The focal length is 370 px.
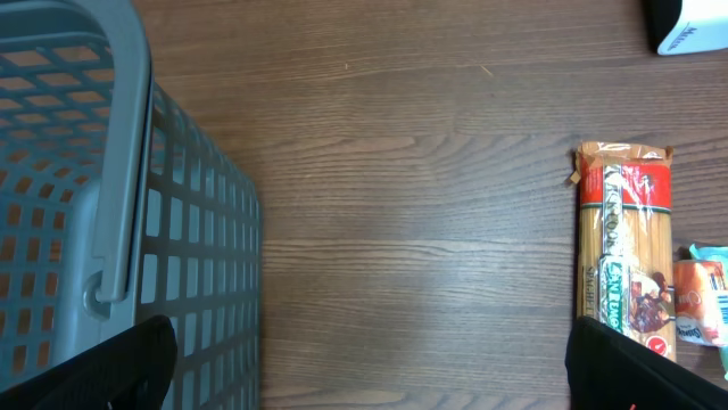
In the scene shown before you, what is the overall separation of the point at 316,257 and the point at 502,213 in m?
0.218

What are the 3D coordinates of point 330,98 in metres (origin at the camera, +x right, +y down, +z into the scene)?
(-0.045, -0.136, 0.466)

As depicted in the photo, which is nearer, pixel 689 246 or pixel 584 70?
pixel 689 246

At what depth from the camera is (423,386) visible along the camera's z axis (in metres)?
0.394

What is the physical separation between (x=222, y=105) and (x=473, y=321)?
1.337ft

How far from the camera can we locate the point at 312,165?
45.3 centimetres

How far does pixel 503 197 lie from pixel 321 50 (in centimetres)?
29.4

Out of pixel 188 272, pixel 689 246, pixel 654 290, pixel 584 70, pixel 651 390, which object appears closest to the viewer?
pixel 651 390

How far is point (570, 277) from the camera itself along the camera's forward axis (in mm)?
395

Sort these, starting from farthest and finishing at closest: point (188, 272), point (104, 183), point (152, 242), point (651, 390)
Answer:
point (188, 272) → point (152, 242) → point (104, 183) → point (651, 390)

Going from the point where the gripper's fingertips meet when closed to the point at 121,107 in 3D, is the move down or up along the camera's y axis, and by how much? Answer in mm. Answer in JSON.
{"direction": "up", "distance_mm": 79}

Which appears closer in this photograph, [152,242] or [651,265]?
[152,242]

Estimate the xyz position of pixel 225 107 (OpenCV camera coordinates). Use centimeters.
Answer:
(-18.3, -12.9, 48.2)

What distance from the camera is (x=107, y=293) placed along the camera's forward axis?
0.151 metres

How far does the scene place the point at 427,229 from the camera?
0.423 metres

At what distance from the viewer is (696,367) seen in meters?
0.366

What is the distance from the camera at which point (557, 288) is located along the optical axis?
1.294 ft

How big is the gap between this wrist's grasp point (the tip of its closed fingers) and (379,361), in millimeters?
338

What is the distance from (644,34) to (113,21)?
531 mm

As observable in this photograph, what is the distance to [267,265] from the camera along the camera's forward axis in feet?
1.438

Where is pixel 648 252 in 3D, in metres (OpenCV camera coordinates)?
(0.278, 0.045, 0.359)

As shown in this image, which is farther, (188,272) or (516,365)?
(516,365)

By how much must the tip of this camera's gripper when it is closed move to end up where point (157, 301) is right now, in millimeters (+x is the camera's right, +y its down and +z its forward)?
(-117, 20, 113)

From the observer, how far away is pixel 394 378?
1.311 ft

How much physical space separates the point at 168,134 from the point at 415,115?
29.3cm

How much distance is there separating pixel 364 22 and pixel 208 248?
355 mm

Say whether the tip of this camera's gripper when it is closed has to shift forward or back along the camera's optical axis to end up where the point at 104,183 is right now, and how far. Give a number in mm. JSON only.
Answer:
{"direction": "forward", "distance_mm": 64}
